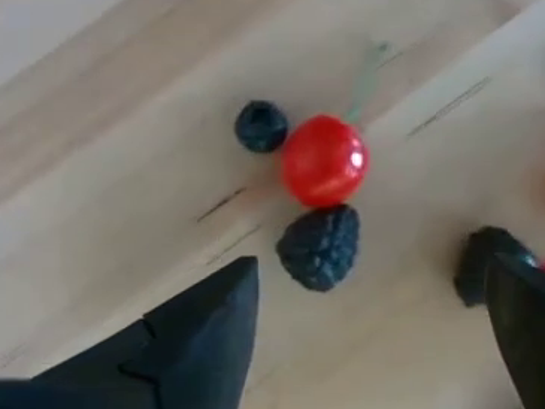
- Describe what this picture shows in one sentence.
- A red cherry, a blueberry and a blackberry sit together on a light wooden surface, with another dark berry to the right and dark gripper fingers at the bottom.
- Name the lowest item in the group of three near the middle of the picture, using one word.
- Blackberry
- Give me the depth of the spot at pixel (9,57).
- 143 mm
